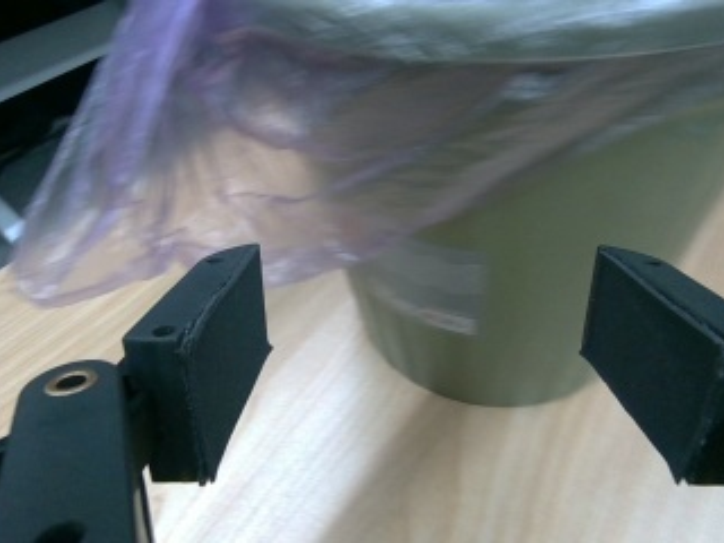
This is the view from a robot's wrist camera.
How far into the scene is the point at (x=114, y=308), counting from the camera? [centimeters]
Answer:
33.1 centimeters
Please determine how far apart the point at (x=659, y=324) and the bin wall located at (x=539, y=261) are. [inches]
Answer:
3.4 inches
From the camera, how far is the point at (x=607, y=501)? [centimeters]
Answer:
20.9 centimeters
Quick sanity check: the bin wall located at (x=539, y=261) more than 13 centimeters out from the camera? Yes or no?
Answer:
yes
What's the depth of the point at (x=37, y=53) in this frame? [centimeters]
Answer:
165.2 centimeters
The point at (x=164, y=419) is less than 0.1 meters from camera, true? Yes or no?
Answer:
yes
